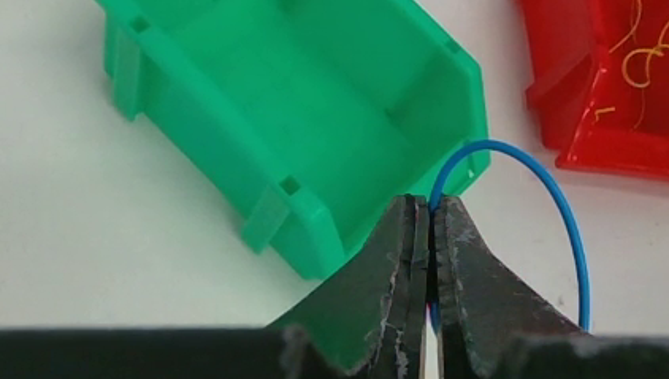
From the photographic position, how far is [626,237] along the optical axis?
1.368 feet

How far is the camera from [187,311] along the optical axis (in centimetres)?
32.8

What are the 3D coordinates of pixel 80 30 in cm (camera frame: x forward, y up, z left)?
(36.4, 8.1, 12.7)

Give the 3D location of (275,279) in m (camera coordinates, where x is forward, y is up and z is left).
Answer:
(0.344, -0.043, 0.027)

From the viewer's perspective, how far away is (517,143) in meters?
0.42

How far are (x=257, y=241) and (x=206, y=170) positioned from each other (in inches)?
1.77

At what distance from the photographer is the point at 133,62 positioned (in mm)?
302

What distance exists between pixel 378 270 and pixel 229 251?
25.1cm

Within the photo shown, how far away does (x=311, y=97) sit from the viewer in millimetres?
385

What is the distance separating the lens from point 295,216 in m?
0.28

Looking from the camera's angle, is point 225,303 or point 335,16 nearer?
point 225,303

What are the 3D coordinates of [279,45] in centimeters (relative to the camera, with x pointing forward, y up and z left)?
(39.1, 8.1, 3.0)

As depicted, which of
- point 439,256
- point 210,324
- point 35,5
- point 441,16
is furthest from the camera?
point 441,16

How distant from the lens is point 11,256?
0.32 m

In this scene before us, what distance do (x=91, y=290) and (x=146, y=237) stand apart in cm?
3.2

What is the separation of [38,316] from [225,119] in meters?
0.12

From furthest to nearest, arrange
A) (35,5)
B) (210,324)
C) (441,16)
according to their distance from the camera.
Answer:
(441,16) > (35,5) > (210,324)

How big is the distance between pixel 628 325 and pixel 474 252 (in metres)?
0.33

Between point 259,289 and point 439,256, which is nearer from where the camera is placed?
point 439,256

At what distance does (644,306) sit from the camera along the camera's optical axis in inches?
15.80

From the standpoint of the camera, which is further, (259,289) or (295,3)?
(295,3)

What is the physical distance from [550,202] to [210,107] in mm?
226

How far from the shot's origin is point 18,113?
340mm
